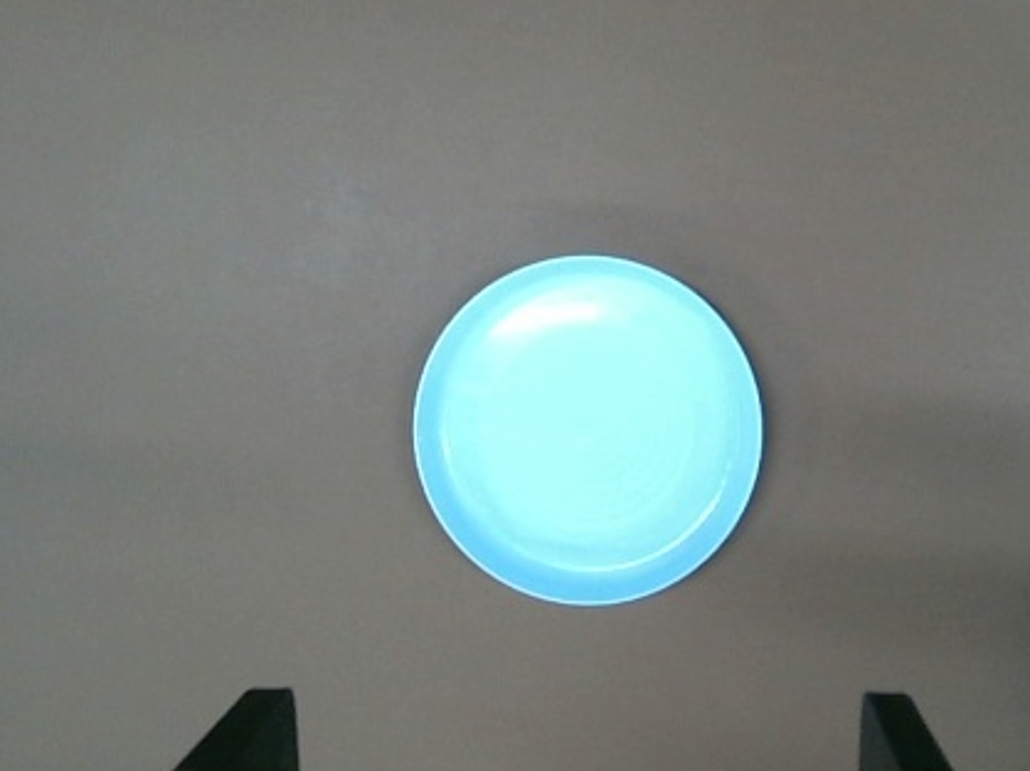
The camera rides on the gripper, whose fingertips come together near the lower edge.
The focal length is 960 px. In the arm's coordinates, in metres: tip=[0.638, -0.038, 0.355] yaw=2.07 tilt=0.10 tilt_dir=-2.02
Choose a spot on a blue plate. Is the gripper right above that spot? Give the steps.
Blue plate: pixel (590, 429)
Going straight down, the gripper lands at: (659, 493)
Offset right in the image ≈ -0.036 m
Offset up in the image ≈ 0.036 m
Image right, in the arm's axes = (cos(yaw), sin(yaw)) = (cos(2.07), sin(2.07)) = (-0.479, 0.878)
Image up, in the arm's axes = (-sin(yaw), cos(yaw)) = (-0.878, -0.479)
Move = offset right × image right + offset up × image up = -0.036 × (-0.479, 0.878) + 0.036 × (-0.878, -0.479) = (-0.014, -0.049) m
Target = tip + move = (0.638, -0.038) + (-0.014, -0.049) = (0.624, -0.087) m
Length of the move = √((-0.014)² + (-0.049)²) = 0.051 m
Lined up (within 0.02 m)? 0.051 ≥ 0.02, so no
